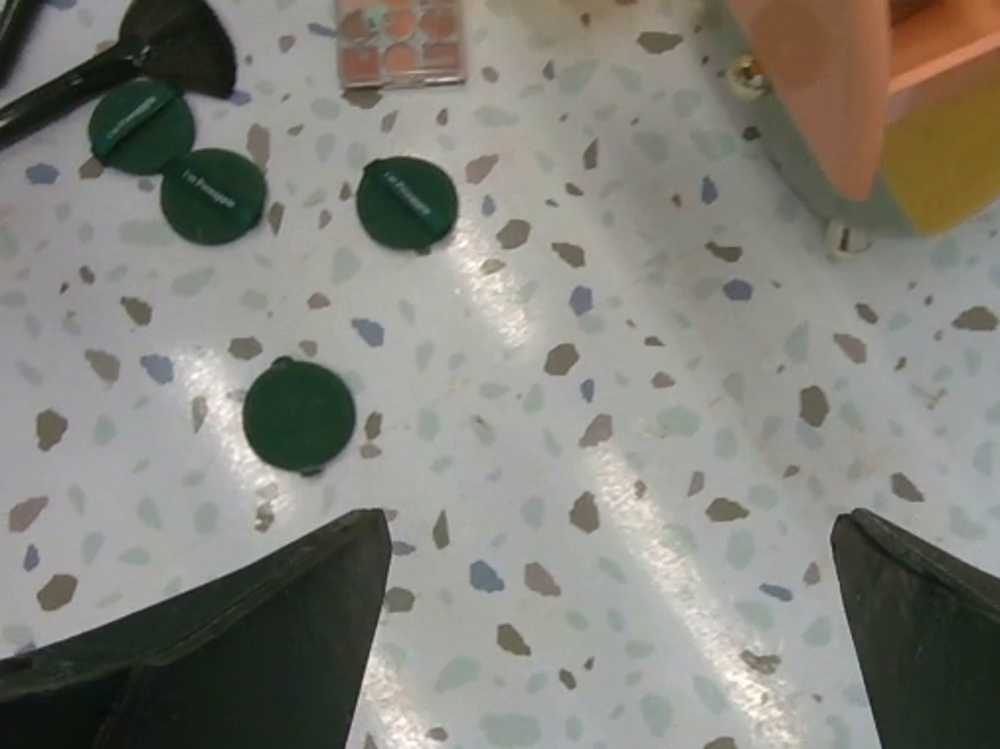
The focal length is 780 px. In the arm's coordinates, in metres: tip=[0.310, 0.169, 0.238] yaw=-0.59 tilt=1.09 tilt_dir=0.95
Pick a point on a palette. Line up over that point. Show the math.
Palette: pixel (398, 12)
Spot straight below the gripper: (583, 574)
Gap right in the image ~ -0.103 m
Gap up in the image ~ 0.292 m
Image right, in the arm's axes = (cos(yaw), sin(yaw)) = (cos(-0.59), sin(-0.59)) = (0.831, -0.556)
Image up, in the arm's axes = (-sin(yaw), cos(yaw)) = (0.556, 0.831)
Move = gap right * image right + gap up * image up = -0.103 * (0.831, -0.556) + 0.292 * (0.556, 0.831) = (0.077, 0.300) m
Goal = tip + move = (0.310, 0.169) + (0.077, 0.300) = (0.387, 0.469) m
Distance to move = sqrt(0.077**2 + 0.300**2) = 0.310 m
Lined up to begin with (within 0.02 m)? 0.310 >= 0.02, so no
